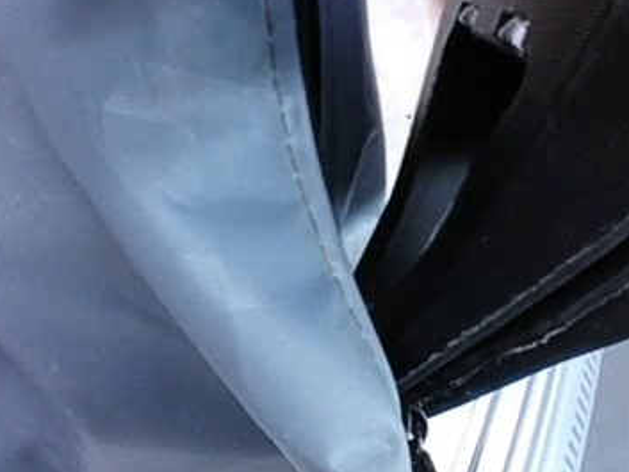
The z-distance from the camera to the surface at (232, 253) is 7.1 cm.
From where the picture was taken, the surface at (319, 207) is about 6.9 cm away.
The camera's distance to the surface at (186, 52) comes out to 7.0 cm.
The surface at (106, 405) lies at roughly 10.3 cm from the camera.
